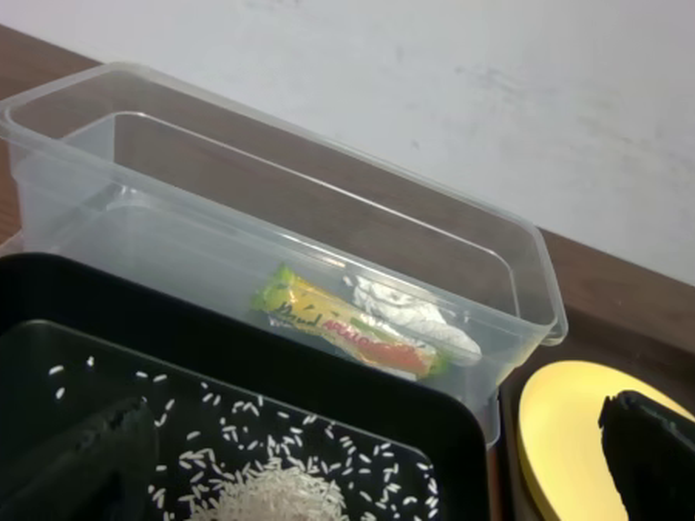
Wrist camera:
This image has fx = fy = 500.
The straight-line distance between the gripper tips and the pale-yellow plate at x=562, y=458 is 278 mm.
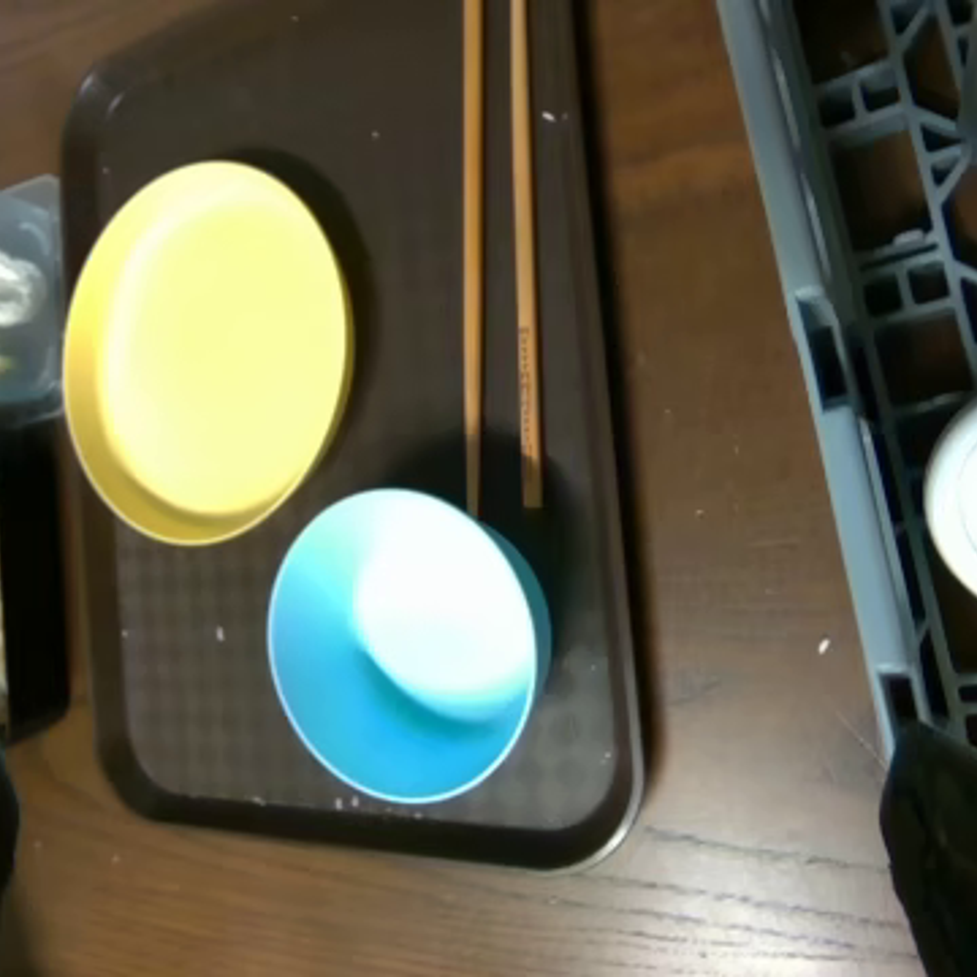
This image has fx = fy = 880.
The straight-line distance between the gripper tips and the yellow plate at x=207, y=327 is 384 mm.
